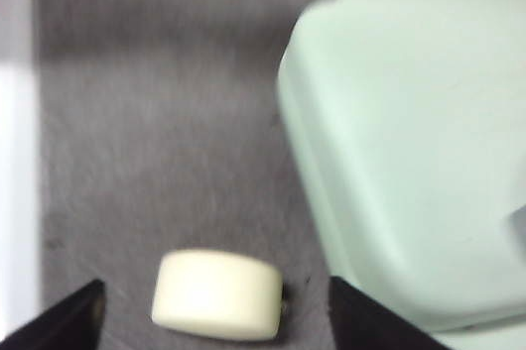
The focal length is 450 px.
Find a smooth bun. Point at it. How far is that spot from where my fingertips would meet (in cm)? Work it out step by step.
Where the fingertips would meet: at (219, 293), depth ≈ 12.3 cm
Smooth bun: at (217, 295), depth ≈ 20.5 cm
Ahead = object depth - fingertip depth = 20.5 - 12.3 = 8.2 cm
Right of the fingertips ≈ 0.0 cm
Down from the fingertips ≈ 2.1 cm
Total distance = sqrt(ahead^2 + right^2 + down^2) = sqrt(8.2^2 + 0.0^2 + 2.1^2) = 8.5 cm
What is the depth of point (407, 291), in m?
0.16
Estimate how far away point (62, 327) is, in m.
0.09
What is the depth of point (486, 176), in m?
0.18
